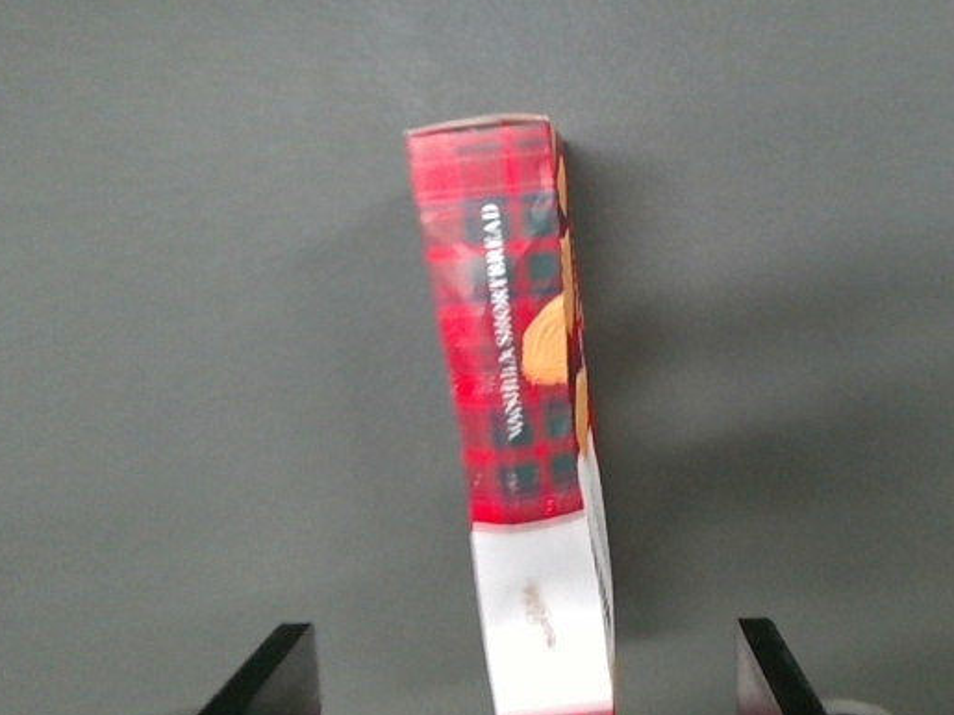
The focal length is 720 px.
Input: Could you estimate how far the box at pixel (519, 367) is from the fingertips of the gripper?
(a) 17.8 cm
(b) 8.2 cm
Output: (b)
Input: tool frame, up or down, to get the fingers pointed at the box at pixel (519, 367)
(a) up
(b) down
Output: (a)
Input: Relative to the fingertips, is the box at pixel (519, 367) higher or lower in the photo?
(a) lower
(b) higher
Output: (b)
